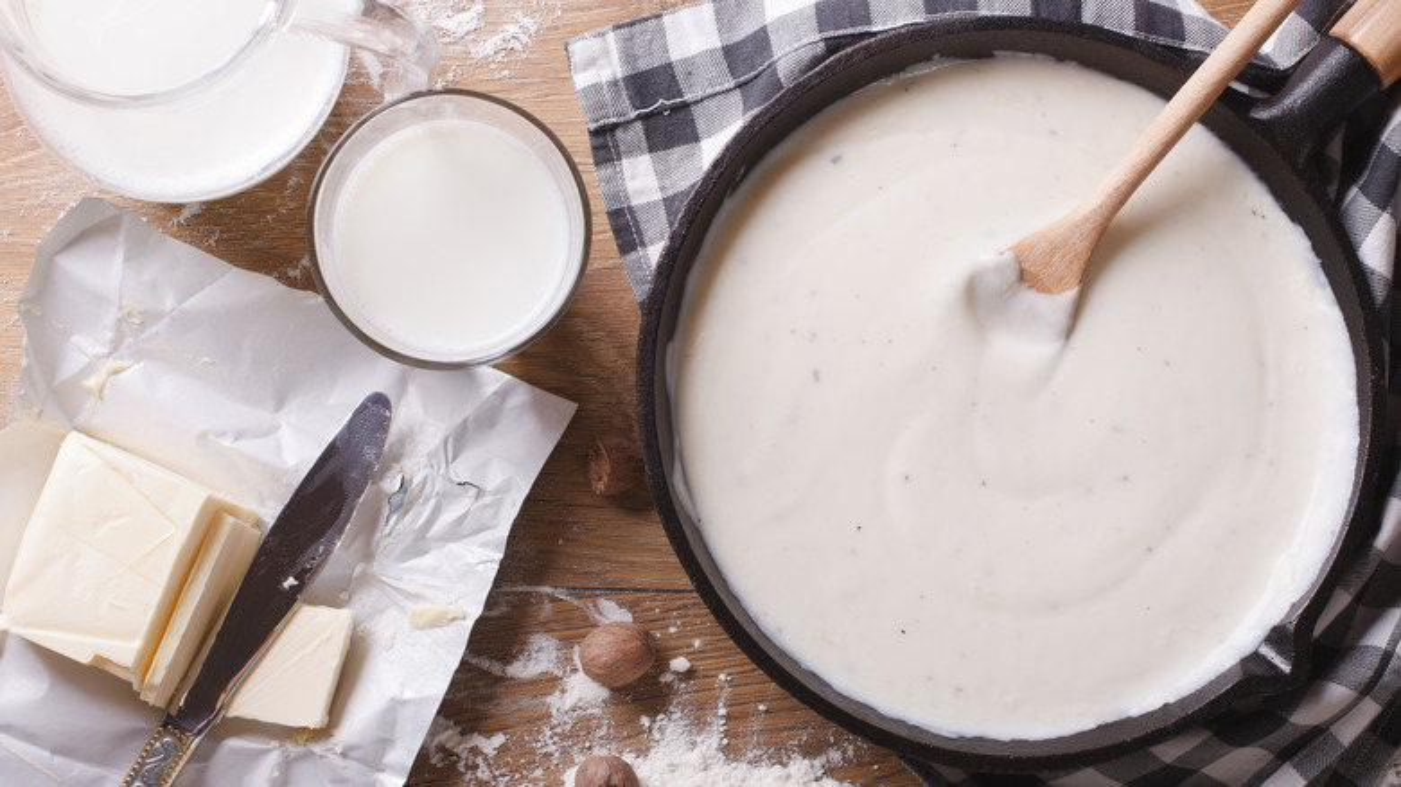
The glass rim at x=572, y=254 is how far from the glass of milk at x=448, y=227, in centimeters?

3.8 centimeters

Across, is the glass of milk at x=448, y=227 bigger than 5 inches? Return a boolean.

false

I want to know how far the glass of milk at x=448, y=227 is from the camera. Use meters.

0.482 meters

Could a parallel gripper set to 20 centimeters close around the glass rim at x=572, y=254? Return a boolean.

true

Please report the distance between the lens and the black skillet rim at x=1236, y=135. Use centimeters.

44.8 centimeters

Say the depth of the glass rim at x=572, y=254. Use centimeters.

48.3 centimeters

